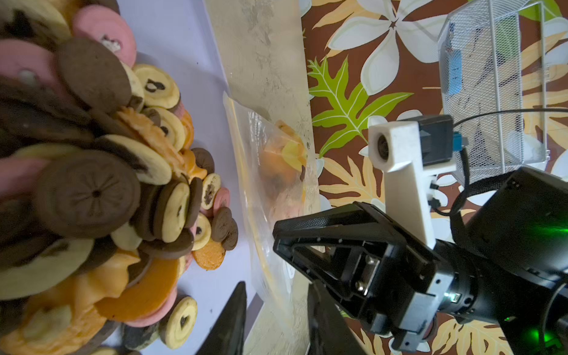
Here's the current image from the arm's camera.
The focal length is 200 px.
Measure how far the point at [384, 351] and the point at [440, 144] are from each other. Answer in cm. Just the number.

73.4

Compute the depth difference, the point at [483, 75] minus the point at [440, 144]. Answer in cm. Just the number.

26.5

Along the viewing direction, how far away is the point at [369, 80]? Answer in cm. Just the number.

48.7

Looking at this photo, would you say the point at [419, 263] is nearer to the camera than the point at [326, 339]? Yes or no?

no

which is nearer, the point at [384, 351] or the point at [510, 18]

point at [510, 18]

